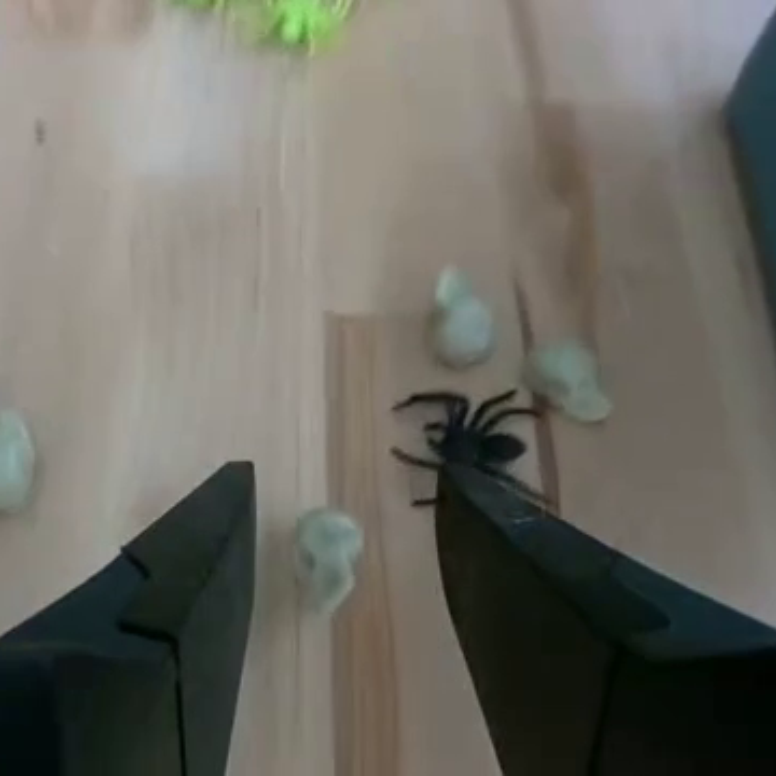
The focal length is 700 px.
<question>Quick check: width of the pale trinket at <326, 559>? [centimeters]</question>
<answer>1.1</answer>
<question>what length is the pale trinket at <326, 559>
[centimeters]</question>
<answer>1.9</answer>
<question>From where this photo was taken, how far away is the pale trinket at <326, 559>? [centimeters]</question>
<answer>13.1</answer>
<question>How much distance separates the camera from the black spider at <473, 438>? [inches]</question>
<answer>5.6</answer>
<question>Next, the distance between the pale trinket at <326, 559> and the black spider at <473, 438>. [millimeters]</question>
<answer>38</answer>
